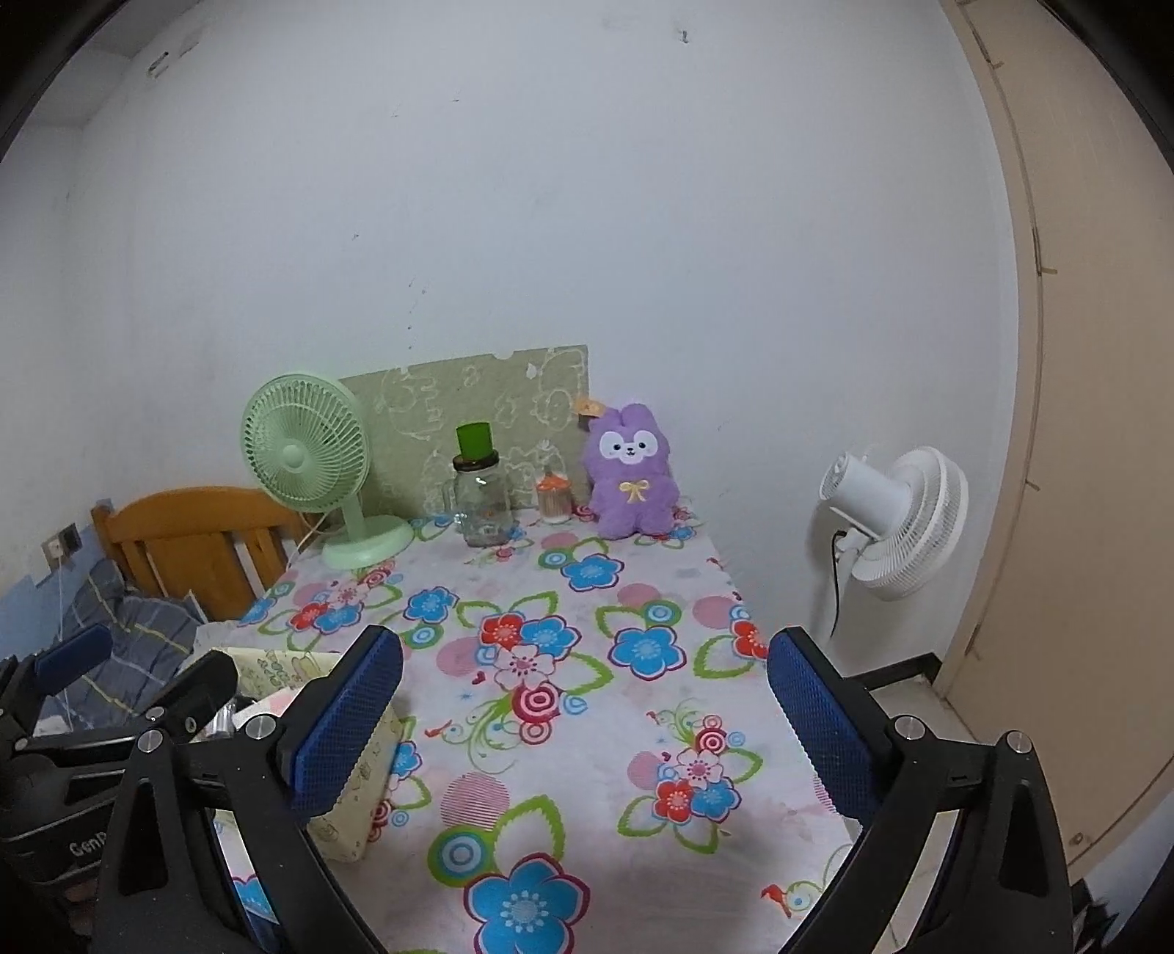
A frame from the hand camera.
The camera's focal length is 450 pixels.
(1) Does the purple plush toy stretch wider than 6 cm?
A. Yes B. No
Solution: A
(2) If you stretched a string from the green desk fan seen at (303, 439) straight to the white fan seen at (907, 514), how long would it be?
A. 44 cm B. 94 cm
Solution: B
(3) What distance separates the white fan seen at (907, 514) from the camera?
A. 102 cm B. 168 cm C. 62 cm D. 277 cm
Solution: C
(4) Now determine: the purple plush toy or the green desk fan seen at (303, 439), which is farther from the camera?
A. the purple plush toy B. the green desk fan
Solution: A
